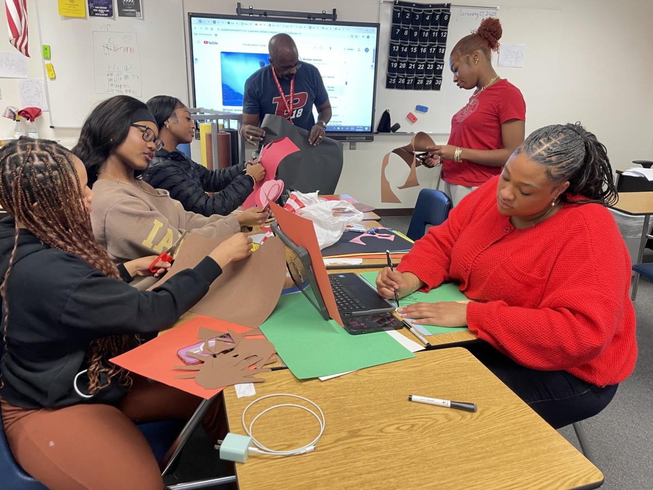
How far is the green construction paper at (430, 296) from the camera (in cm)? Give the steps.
Endpoints: (370, 284), (468, 299)
True size ≈ 32.3 cm
Apparent size = √((468 − 370)² + (299 − 284)²) = 99 px
Focal length ≈ 440 px
Depth = focal length × true size ÷ apparent size = 440 × 32.3 ÷ 99 = 143.6 cm
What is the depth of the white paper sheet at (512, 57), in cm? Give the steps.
Endpoints: (498, 56), (524, 56)
True size ≈ 28.2 cm
Apparent size = 524 − 498 = 26 px
Depth = focal length × true size ÷ apparent size = 440 × 28.2 ÷ 26 = 477.2 cm
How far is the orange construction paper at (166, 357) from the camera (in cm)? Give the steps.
Endpoints: (115, 357), (216, 394)
True size ≈ 25.2 cm
Apparent size = √((216 − 115)² + (394 − 357)²) = 108 px
Depth = focal length × true size ÷ apparent size = 440 × 25.2 ÷ 108 = 102.7 cm
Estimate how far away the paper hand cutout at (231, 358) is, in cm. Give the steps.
Endpoints: (177, 354), (269, 368)
True size ≈ 21.4 cm
Apparent size = √((269 − 177)² + (368 − 354)²) = 93 px
Depth = focal length × true size ÷ apparent size = 440 × 21.4 ÷ 93 = 101.2 cm
